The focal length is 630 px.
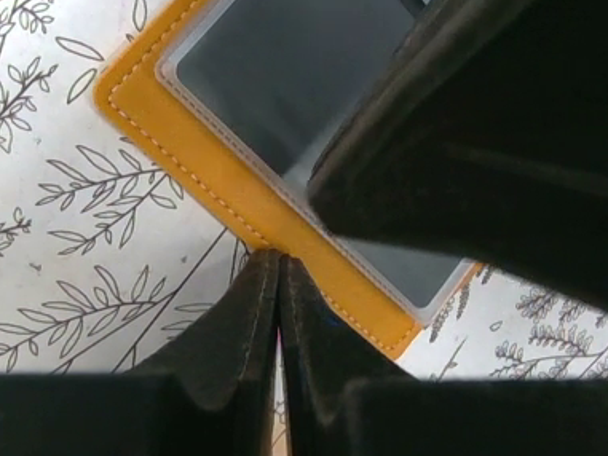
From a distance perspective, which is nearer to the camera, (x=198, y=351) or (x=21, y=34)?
(x=198, y=351)

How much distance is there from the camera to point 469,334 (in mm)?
183

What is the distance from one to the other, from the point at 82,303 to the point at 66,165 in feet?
0.101

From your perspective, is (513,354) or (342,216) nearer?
(342,216)

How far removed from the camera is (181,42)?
12.6cm

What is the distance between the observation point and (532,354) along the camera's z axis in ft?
0.640

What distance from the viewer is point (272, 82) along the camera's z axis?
0.444 feet

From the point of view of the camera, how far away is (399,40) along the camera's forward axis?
0.145 metres

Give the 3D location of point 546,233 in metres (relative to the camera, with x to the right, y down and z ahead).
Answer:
(0.033, 0.001, 0.085)

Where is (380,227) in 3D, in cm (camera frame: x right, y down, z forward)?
(1.3, 0.0, 10.3)

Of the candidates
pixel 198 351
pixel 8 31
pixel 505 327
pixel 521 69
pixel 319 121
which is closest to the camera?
pixel 521 69

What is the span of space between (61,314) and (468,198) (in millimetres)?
93

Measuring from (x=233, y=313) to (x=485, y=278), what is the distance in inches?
3.99

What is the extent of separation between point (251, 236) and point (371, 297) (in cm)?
3.6

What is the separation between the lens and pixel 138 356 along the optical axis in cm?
14.5

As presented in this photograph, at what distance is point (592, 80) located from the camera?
0.063 meters

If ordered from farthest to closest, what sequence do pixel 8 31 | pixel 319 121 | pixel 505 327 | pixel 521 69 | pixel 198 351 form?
pixel 505 327 → pixel 319 121 → pixel 8 31 → pixel 198 351 → pixel 521 69

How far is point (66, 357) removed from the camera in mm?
138

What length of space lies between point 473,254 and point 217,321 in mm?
41

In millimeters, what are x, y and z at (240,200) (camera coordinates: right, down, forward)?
(-14, -6, 141)

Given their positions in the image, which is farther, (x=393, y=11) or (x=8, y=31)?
(x=393, y=11)

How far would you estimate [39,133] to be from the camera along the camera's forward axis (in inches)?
4.92
